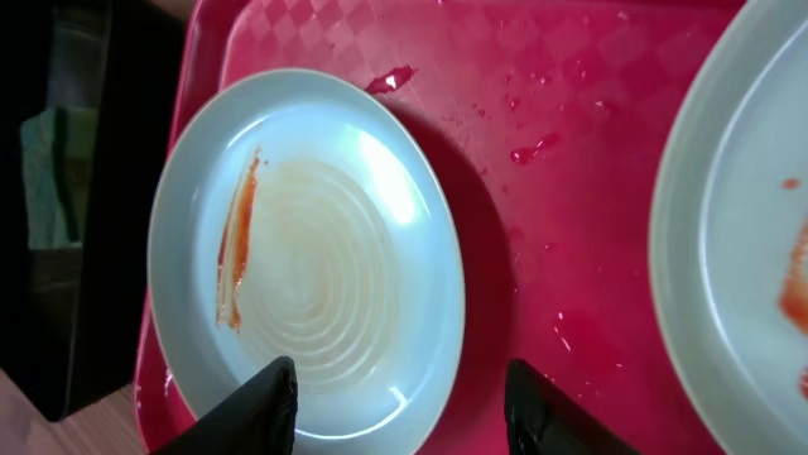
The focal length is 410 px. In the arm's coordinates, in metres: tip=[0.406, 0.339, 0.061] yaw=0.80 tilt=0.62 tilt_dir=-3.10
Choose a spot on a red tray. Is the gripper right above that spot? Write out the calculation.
Red tray: pixel (562, 73)
Going straight down, the gripper lands at: (484, 315)
Error right in the image ≈ 0.028 m
Error up in the image ≈ 0.087 m
Image right, in the arm's axes = (cos(yaw), sin(yaw)) = (cos(0.80), sin(0.80)) = (0.697, 0.717)
Image up, in the arm's axes = (-sin(yaw), cos(yaw)) = (-0.717, 0.697)
Move = error right × image right + error up × image up = 0.028 × (0.697, 0.717) + 0.087 × (-0.717, 0.697) = (-0.043, 0.081) m
Goal = tip + move = (0.406, 0.339) + (-0.043, 0.081) = (0.363, 0.420) m
Length of the move = √((-0.043)² + 0.081²) = 0.092 m
Lined up (within 0.02 m)? 0.092 ≥ 0.02, so no
